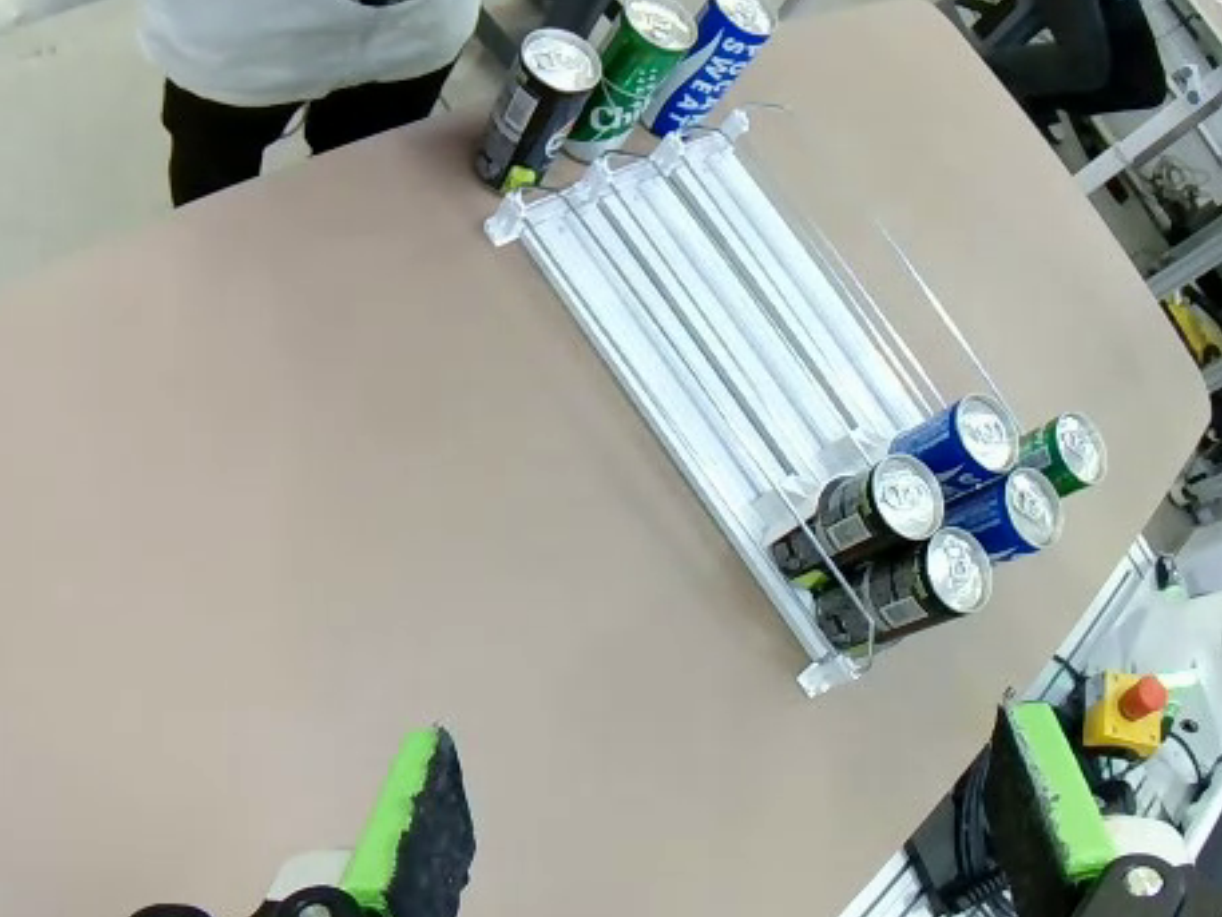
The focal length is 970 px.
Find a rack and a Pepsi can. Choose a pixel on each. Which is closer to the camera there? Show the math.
Rack: pixel (776, 380), depth ~ 68.2 cm
Pepsi can: pixel (1014, 514), depth ~ 55.5 cm
Comparison: 55.5 < 68.2
Closer to the camera: Pepsi can
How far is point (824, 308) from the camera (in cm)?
73.0
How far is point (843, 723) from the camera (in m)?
0.619
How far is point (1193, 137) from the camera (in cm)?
333.3
